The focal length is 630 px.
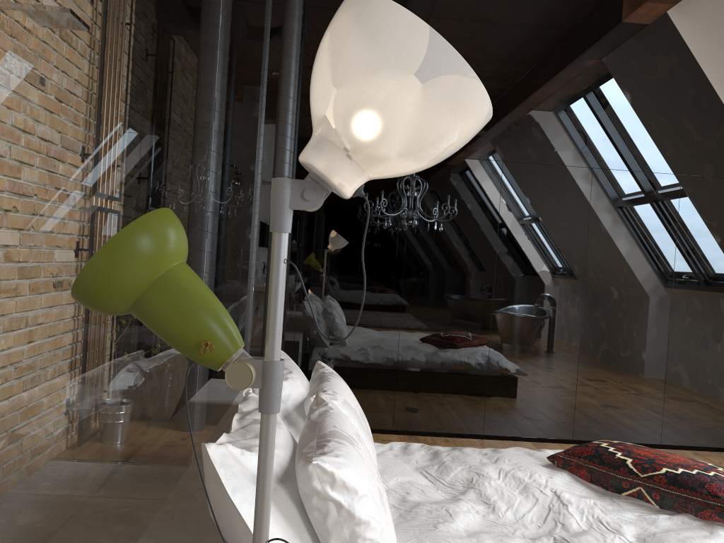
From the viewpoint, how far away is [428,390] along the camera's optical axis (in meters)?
4.52

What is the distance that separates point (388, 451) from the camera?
8.92ft

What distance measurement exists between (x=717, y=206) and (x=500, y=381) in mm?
2048

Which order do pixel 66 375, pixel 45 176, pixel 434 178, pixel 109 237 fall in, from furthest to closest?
pixel 434 178 > pixel 109 237 > pixel 66 375 > pixel 45 176

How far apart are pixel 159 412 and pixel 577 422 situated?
12.0ft

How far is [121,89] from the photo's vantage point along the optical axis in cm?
122

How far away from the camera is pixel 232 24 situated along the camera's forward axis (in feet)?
7.75

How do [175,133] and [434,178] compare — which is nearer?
[175,133]

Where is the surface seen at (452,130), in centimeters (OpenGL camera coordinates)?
(12, 18, -82)

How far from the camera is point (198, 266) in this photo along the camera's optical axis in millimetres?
2032

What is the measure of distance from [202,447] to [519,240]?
3598mm

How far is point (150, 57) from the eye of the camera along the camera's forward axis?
4.55 feet

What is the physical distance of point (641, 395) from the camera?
15.1 ft

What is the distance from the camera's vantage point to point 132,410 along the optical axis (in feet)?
4.68

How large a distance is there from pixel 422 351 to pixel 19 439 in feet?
12.3

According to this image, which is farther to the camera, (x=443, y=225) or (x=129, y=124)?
(x=443, y=225)

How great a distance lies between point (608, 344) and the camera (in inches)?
180

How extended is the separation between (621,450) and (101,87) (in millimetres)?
2329

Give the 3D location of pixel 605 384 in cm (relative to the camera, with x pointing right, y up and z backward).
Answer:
(178, -83, -458)

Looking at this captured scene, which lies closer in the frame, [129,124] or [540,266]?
[129,124]

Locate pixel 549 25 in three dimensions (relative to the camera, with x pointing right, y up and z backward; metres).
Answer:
(1.35, 1.77, -4.51)

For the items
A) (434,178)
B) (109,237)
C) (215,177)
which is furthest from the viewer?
(434,178)

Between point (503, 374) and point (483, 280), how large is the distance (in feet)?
2.29
